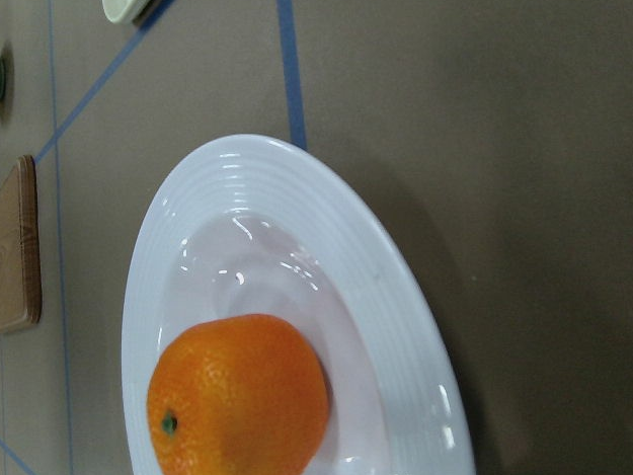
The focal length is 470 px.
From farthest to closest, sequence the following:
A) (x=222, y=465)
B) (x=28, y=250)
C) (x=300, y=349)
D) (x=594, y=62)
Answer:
(x=28, y=250) > (x=300, y=349) > (x=222, y=465) > (x=594, y=62)

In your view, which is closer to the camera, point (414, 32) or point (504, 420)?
point (504, 420)

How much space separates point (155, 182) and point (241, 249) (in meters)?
0.141

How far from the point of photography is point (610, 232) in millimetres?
119

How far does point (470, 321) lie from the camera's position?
0.148 metres

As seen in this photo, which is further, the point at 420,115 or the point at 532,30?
the point at 420,115

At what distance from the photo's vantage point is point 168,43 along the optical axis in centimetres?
30.6

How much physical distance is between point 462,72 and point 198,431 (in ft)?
0.474

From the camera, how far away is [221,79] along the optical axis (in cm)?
25.8

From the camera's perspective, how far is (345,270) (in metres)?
0.142

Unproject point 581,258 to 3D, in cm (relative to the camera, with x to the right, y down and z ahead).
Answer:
(7.0, 0.6, 12.4)

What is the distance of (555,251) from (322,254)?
0.068 m

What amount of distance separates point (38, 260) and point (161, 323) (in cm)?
41.9

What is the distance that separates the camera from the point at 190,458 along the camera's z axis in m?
0.153

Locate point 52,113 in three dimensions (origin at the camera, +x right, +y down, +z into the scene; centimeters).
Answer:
(-30.0, -14.1, 53.1)

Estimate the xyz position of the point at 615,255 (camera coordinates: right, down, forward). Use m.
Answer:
(0.075, 0.005, 0.118)

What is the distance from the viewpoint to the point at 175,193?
0.223m

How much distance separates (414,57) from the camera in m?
0.163

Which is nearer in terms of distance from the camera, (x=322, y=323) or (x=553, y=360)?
(x=553, y=360)

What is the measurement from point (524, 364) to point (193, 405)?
10.5 centimetres

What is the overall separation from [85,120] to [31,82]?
23.8cm

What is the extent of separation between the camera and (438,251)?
156 mm

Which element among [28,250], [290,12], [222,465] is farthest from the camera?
[28,250]
